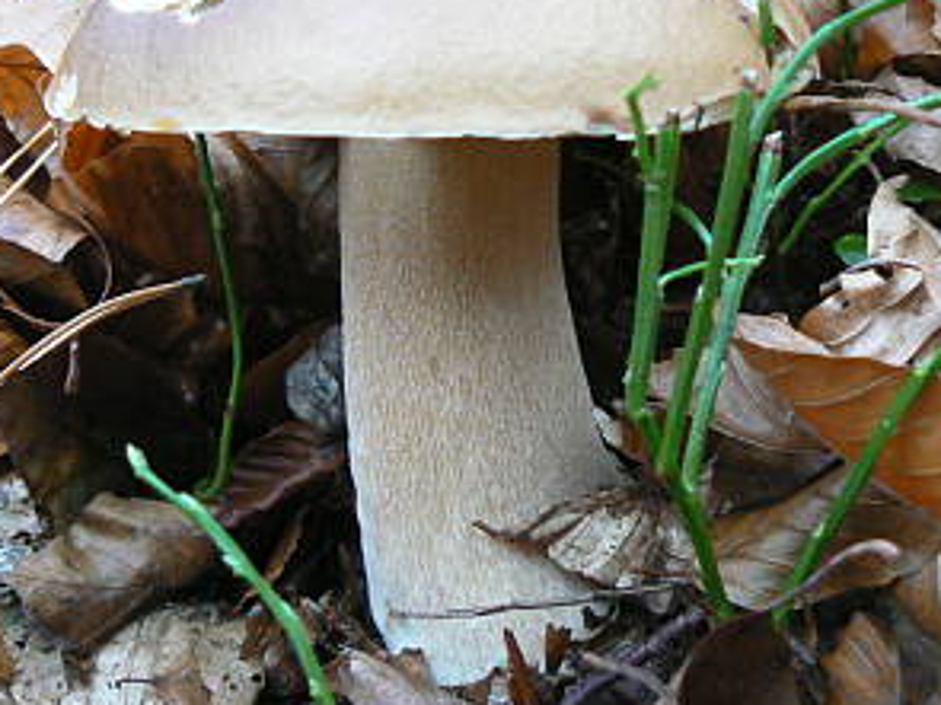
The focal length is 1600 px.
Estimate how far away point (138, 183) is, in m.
0.301
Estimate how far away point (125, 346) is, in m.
0.301
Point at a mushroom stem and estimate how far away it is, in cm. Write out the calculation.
Position in the image: (460, 390)
Opposite edges: (448, 141), (473, 677)
Size in the image = √((473 − 448)² + (677 − 141)²) = 537 px
Actual size ≈ 8.7 cm
Depth = focal length × actual size ÷ size in the image = 1600 × 8.7 ÷ 537 = 25.9 cm
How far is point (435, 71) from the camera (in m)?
0.204
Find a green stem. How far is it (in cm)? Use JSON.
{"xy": [920, 387], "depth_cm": 19.5}
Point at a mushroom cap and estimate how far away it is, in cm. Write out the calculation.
Position in the image: (413, 20)
Opposite edges: (74, 33), (751, 7)
Size in the image = √((751 − 74)² + (33 − 7)²) = 677 px
Actual size ≈ 9.0 cm
Depth = focal length × actual size ÷ size in the image = 1600 × 9.0 ÷ 677 = 21.3 cm
